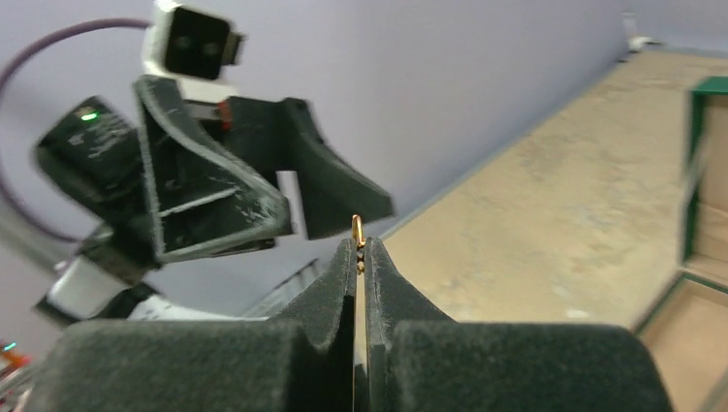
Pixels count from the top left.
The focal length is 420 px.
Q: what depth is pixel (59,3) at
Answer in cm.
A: About 51 cm.
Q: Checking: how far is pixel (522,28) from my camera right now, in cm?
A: About 72 cm.
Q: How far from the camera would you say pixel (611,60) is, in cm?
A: About 81 cm.
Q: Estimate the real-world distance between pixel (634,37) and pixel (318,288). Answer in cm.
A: About 94 cm.
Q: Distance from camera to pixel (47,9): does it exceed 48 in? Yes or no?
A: No.
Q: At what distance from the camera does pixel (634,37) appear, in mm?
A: About 795 mm.
